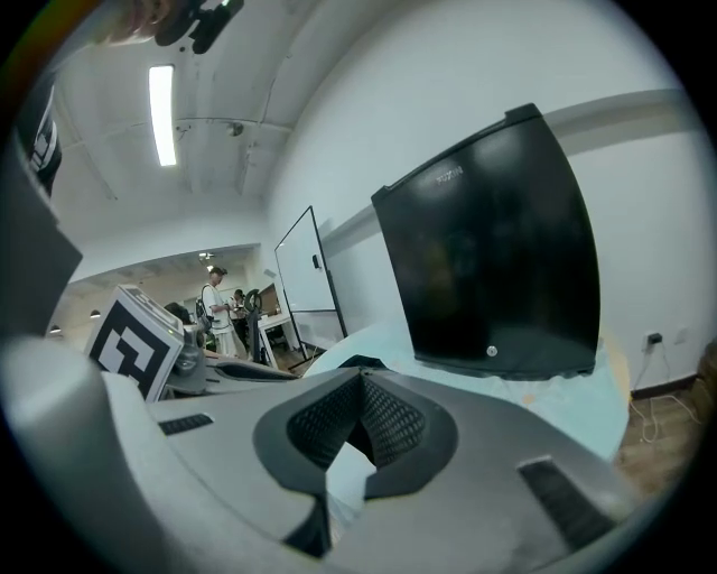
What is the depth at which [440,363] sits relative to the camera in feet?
1.181

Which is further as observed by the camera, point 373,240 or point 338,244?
point 338,244

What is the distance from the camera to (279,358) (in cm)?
279.2

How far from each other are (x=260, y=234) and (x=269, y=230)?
0.737 ft

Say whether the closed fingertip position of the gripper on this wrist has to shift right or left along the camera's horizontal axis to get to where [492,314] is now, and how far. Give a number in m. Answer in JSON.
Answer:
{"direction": "right", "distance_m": 0.244}

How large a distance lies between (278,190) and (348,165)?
1.581m

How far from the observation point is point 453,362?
0.333 metres

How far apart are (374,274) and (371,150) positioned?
0.879 metres

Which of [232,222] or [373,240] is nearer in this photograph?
[373,240]

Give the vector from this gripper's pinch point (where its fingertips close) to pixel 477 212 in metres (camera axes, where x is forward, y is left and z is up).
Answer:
(0.131, -0.205, 0.175)

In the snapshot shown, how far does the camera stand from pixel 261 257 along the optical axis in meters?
2.837

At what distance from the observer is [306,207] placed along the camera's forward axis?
63.75 inches

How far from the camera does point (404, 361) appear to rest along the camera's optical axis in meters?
0.476

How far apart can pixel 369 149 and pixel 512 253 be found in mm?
1095

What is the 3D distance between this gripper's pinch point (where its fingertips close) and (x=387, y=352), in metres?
0.509

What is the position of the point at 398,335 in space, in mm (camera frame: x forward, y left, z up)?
(684, -163, -213)

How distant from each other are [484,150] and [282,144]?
260.3cm

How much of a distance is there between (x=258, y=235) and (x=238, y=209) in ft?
2.050

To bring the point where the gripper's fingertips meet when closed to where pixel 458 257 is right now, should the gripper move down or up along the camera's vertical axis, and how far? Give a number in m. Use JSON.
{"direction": "up", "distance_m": 0.104}

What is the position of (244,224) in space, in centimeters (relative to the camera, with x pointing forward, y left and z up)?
(257.6, 203.4, 107.1)

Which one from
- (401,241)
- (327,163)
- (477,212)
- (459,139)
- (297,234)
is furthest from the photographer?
(297,234)

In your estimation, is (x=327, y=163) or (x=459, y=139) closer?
(x=459, y=139)

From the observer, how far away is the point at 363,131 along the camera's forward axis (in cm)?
89.9

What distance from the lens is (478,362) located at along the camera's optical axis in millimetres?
285

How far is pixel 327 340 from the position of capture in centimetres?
223.8

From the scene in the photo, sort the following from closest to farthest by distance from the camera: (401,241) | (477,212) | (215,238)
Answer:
(477,212) → (401,241) → (215,238)

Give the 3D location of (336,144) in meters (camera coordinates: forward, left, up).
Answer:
(1.103, 0.180, 1.114)
